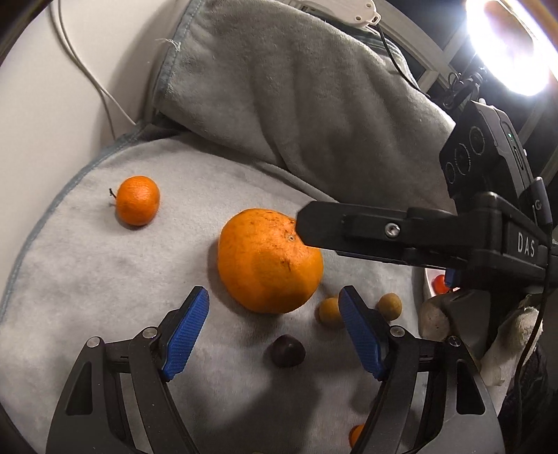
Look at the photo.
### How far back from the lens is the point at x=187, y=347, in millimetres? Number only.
79

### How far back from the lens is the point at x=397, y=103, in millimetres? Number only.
167

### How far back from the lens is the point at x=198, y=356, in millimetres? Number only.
105

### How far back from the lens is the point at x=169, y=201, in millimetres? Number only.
164

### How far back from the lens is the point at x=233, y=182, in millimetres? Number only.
213

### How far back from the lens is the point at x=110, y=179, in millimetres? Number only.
144

